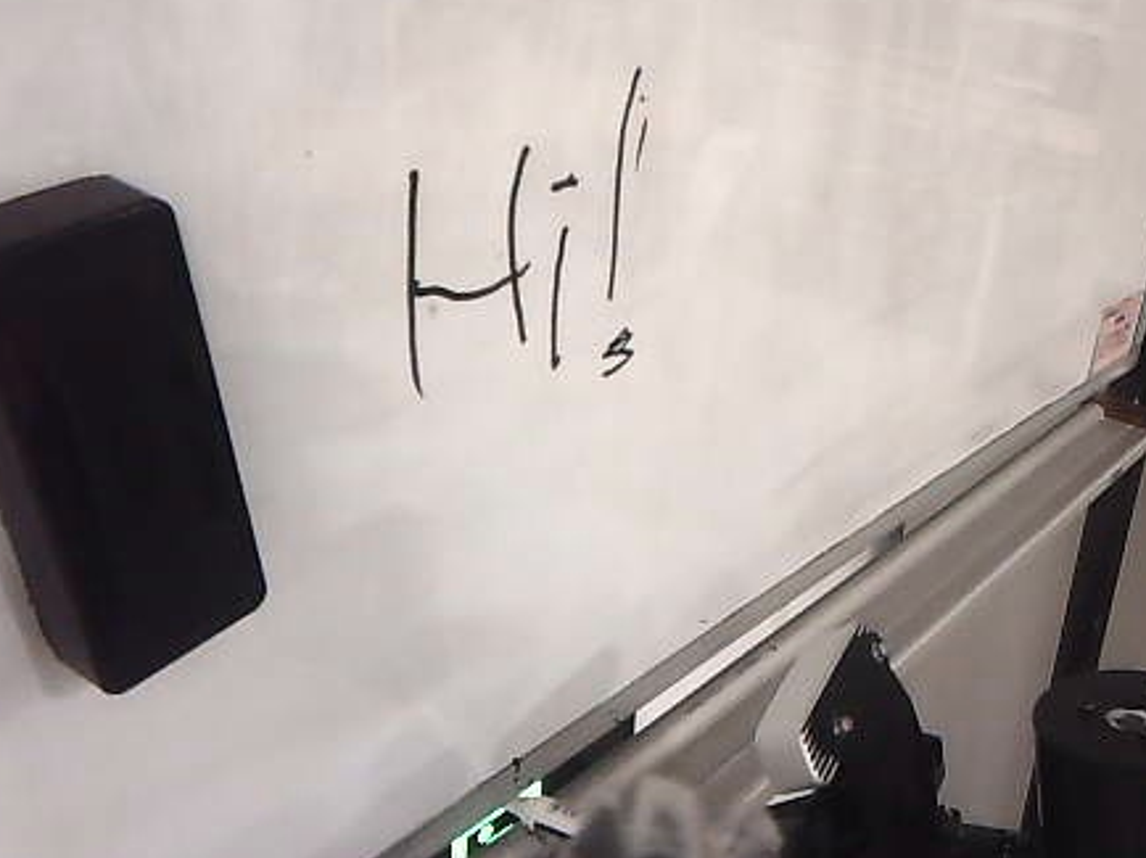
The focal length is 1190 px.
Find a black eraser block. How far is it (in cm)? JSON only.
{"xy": [88, 423], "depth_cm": 27.9}
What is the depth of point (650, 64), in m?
0.438
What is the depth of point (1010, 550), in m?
0.811
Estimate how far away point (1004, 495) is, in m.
0.889
